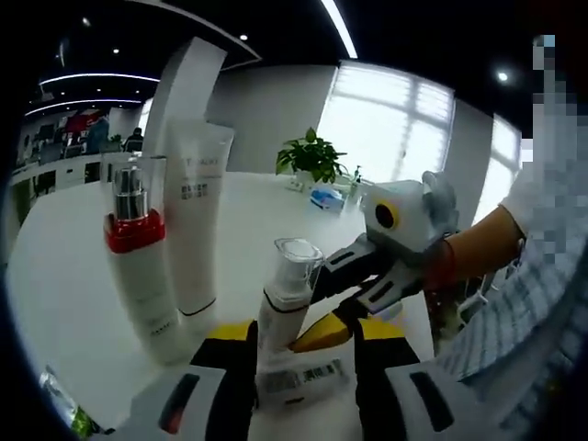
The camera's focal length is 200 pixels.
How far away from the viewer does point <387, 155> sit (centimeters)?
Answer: 208.4 centimeters
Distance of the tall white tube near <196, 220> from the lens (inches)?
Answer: 4.8 inches
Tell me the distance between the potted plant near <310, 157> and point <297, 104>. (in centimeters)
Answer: 188.4 centimeters
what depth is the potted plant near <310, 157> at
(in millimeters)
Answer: 1030 millimeters
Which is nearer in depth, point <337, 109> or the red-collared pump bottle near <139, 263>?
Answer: the red-collared pump bottle near <139, 263>
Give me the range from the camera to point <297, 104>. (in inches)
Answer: 90.6 inches
